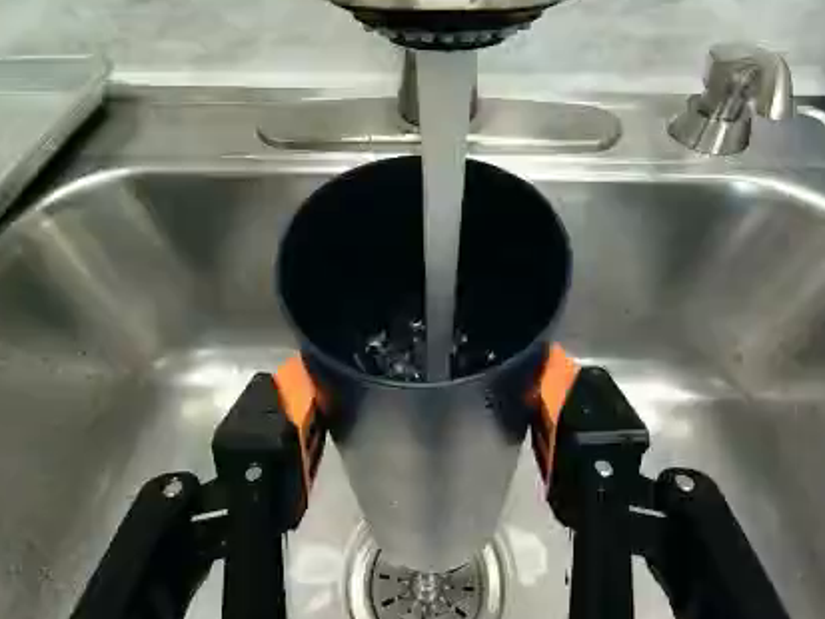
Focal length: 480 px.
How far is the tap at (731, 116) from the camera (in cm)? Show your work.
Physical size ≈ 7.3 cm
Endpoints: (711, 154), (768, 51)
Apparent size = √((768 − 711)² + (154 − 51)²) = 118 px
Distance from the camera = focal length × physical size / apparent size = 480 × 7.3 / 118 = 29.7 cm
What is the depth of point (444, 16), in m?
0.078
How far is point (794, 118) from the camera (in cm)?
35.7
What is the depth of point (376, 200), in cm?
14.0
